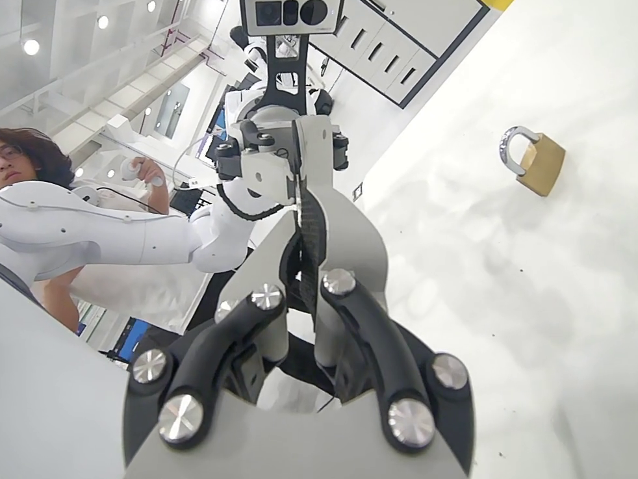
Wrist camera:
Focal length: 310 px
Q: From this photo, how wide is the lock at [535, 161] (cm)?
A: I'd put it at 4.5 cm.
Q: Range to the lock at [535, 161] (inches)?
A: 9.9 in.
